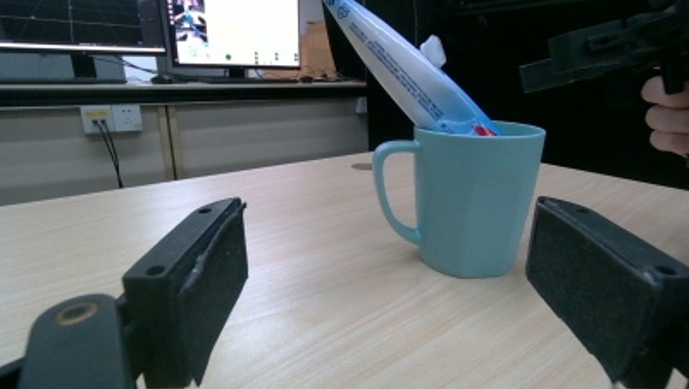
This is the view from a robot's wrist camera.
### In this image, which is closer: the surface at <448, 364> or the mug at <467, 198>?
Of the surface at <448, 364> and the mug at <467, 198>, the shallower in depth is the surface at <448, 364>.

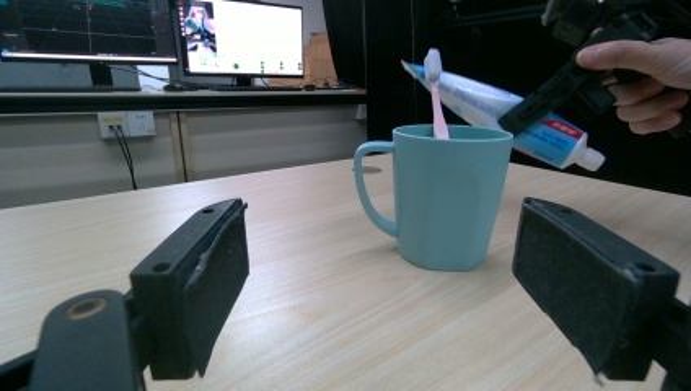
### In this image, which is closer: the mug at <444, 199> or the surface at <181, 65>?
Of the mug at <444, 199> and the surface at <181, 65>, the shallower in depth is the mug at <444, 199>.

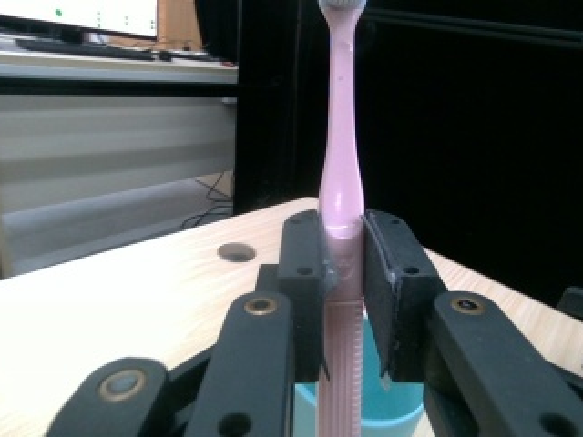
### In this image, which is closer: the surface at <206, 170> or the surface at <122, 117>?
Of the surface at <206, 170> and the surface at <122, 117>, the shallower in depth is the surface at <122, 117>.

